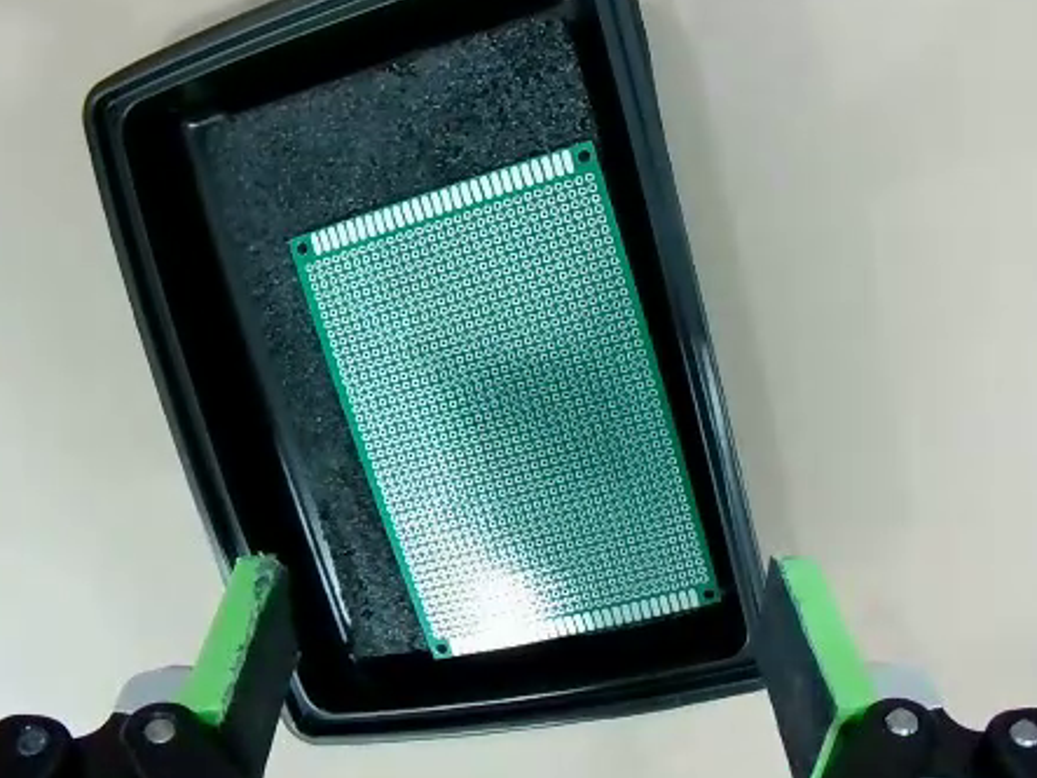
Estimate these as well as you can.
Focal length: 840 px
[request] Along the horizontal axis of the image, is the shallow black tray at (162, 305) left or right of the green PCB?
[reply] left
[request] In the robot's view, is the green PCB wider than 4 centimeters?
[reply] yes
